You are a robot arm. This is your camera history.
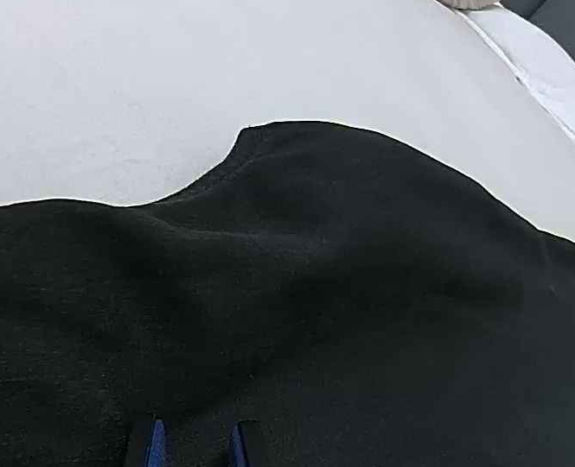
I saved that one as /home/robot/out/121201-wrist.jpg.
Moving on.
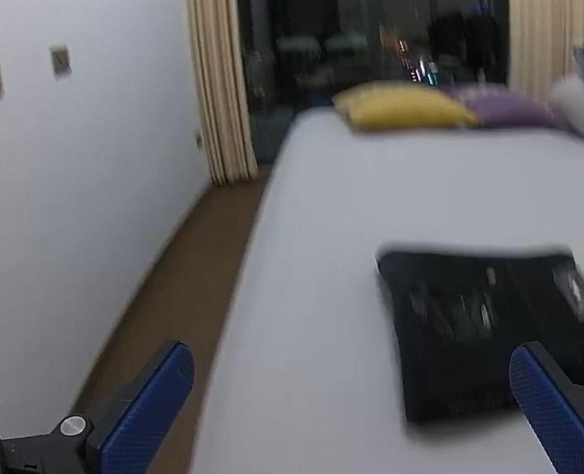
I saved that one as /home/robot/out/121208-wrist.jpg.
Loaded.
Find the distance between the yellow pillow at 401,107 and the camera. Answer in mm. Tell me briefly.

The camera is 1168 mm from the yellow pillow at 401,107.

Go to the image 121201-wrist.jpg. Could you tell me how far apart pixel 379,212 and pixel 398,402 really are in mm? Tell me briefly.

Just about 68 mm.

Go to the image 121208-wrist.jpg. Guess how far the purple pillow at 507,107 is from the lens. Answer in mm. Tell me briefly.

Close to 1179 mm.

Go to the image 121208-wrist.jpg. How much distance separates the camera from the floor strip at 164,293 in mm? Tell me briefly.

Estimated at 1637 mm.

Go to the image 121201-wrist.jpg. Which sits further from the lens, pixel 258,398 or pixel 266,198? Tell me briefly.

Pixel 266,198 is further away.

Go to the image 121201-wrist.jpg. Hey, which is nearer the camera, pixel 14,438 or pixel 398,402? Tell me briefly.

pixel 14,438

